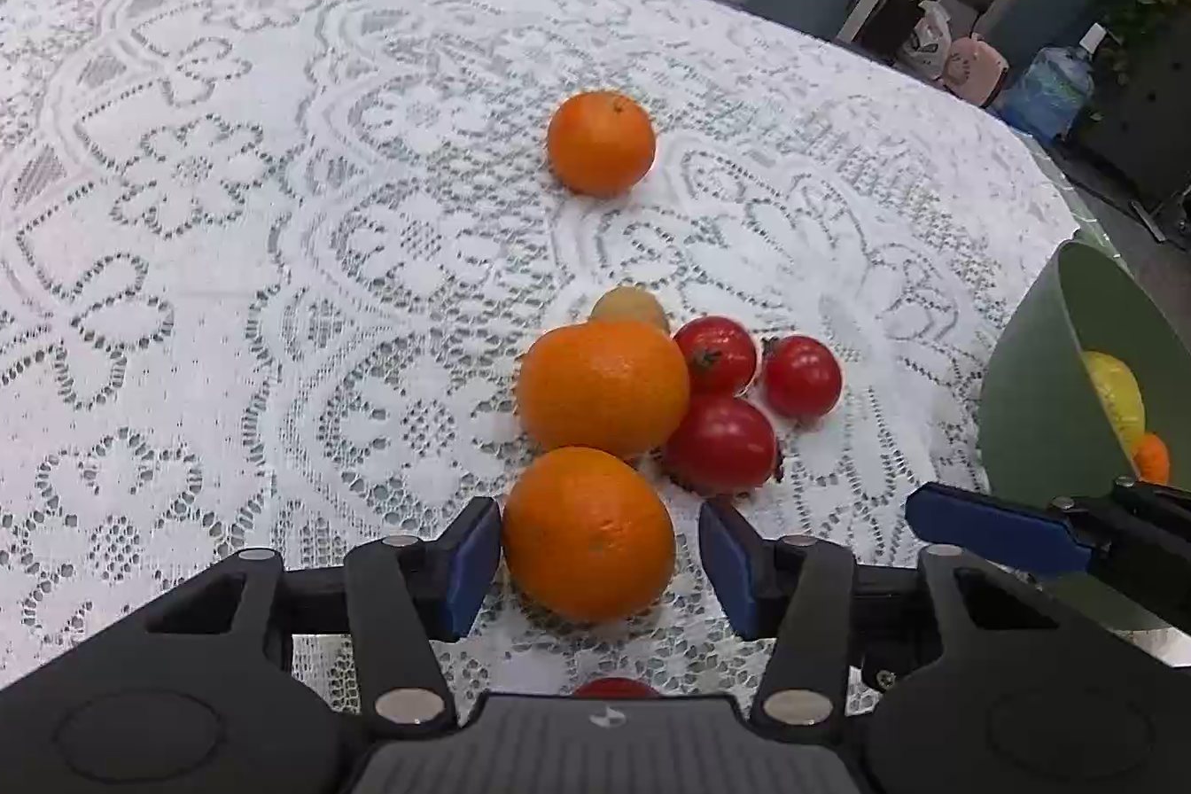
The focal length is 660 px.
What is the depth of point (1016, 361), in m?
0.233
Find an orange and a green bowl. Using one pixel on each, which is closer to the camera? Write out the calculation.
Orange: at (590, 547), depth ≈ 13.5 cm
Green bowl: at (1047, 439), depth ≈ 20.7 cm
Comparison: 13.5 < 20.7
Closer to the camera: orange
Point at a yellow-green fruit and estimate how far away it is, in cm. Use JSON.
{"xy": [1112, 378], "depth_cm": 24.4}
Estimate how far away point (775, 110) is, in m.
0.380
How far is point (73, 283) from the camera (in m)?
0.161
